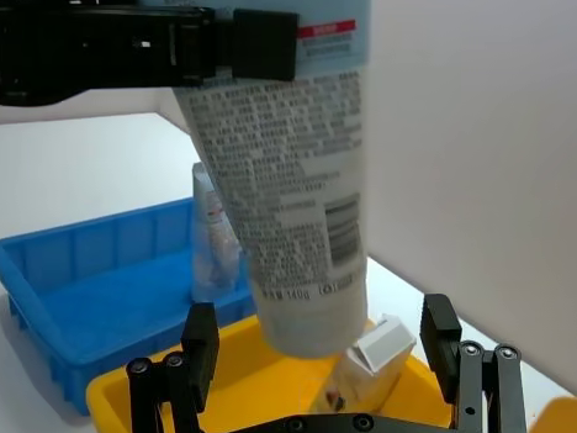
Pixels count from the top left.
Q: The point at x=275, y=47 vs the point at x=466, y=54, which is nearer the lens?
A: I'd say the point at x=275, y=47.
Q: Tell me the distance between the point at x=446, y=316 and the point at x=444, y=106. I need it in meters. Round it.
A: I get 0.43 meters.
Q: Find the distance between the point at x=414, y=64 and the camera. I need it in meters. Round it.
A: 0.56 meters from the camera.
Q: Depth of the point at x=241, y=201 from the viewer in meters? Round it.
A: Somewhere near 0.16 meters.
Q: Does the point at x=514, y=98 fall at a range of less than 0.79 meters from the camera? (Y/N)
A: Y.
